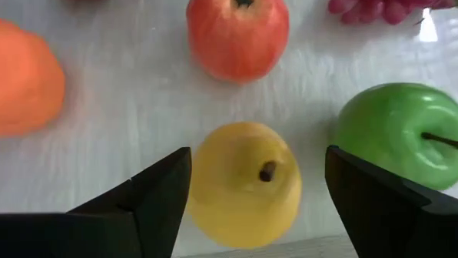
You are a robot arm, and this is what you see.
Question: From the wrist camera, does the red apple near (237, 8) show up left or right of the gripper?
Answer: left

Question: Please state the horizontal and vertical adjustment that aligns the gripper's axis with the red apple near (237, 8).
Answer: 1.2 centimetres left; 6.4 centimetres up

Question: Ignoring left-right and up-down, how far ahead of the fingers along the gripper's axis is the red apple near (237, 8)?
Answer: 5.7 centimetres

